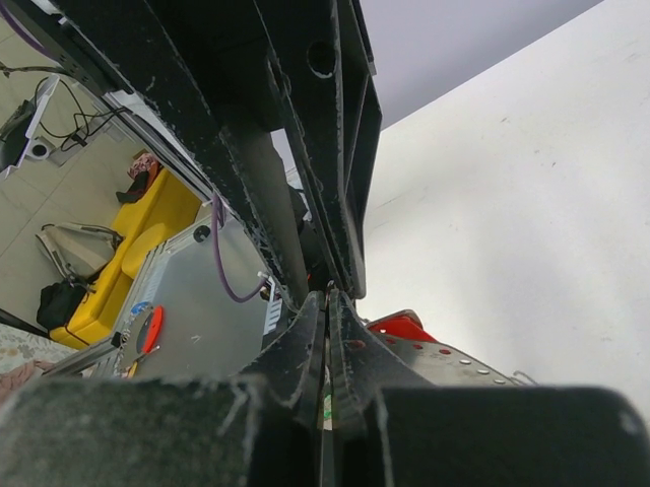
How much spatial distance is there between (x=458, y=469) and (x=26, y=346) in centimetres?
278.5

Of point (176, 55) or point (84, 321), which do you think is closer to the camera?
point (176, 55)

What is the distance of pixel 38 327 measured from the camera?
2.431 metres

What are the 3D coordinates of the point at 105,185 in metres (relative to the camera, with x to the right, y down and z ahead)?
(-1.609, -0.427, 3.223)

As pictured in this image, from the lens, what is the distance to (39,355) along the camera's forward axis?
7.561ft

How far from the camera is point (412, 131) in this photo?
0.726m

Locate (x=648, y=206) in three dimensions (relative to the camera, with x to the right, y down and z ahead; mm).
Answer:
(297, -34, 394)

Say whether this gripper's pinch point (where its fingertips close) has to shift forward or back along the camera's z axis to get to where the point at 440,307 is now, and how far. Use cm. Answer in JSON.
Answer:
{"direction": "forward", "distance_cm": 31.3}

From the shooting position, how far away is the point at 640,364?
31.8cm

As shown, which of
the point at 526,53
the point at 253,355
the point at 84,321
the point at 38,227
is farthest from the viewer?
the point at 38,227

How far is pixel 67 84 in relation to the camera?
772 mm

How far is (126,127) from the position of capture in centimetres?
80.8

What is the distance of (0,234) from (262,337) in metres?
2.533

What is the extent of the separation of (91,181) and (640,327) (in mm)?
3417

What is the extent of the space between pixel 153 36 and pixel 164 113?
2.1cm

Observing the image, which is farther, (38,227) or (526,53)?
(38,227)

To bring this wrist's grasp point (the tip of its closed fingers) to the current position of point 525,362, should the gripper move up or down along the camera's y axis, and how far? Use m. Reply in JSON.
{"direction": "down", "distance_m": 0.084}

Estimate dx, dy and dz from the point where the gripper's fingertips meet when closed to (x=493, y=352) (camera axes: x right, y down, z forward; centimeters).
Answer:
(15.2, 8.1, 24.6)

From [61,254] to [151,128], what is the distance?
219.7 cm

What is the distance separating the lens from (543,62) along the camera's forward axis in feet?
2.076

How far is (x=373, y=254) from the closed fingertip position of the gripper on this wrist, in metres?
0.441

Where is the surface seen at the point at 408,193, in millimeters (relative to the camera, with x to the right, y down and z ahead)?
(119, -71, 623)

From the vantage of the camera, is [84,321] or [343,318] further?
[84,321]

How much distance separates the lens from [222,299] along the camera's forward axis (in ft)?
2.436

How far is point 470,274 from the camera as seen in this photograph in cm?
46.7

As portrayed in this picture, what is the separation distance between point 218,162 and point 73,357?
963 mm

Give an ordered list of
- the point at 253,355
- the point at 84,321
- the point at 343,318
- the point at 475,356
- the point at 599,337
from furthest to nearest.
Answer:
the point at 84,321, the point at 253,355, the point at 475,356, the point at 599,337, the point at 343,318
